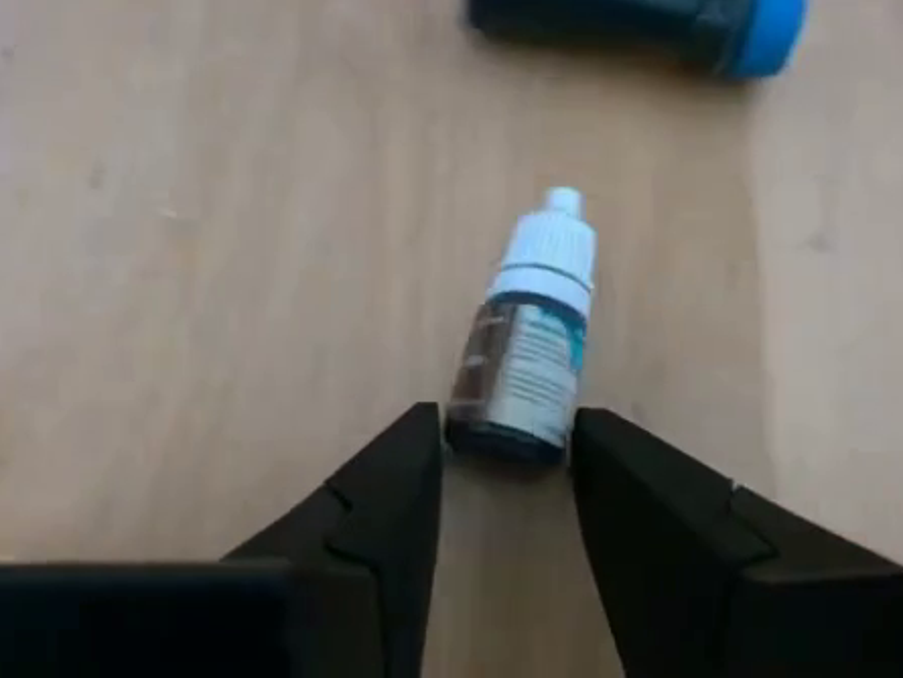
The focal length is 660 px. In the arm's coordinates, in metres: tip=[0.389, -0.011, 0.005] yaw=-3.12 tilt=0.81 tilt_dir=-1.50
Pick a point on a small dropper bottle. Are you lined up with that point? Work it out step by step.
Small dropper bottle: pixel (528, 362)
Going straight down, the gripper lands at: (503, 426)
Error right in the picture ≈ 0.004 m
Error up in the picture ≈ 0.006 m
Picture right, in the arm's axes = (cos(yaw), sin(yaw)) = (cos(-3.12), sin(-3.12)) = (-1.000, -0.022)
Picture up, in the arm's axes = (-sin(yaw), cos(yaw)) = (0.022, -1.000)
Move = error right * picture right + error up * picture up = 0.004 * (-1.000, -0.022) + 0.006 * (0.022, -1.000) = (-0.004, -0.006) m
New position = tip + move = (0.389, -0.011) + (-0.004, -0.006) = (0.385, -0.017) m
Distance to move = sqrt((-0.004)^2 + (-0.006)^2) = 0.007 m
Lined up (within 0.02 m)? 0.007 < 0.02, so yes
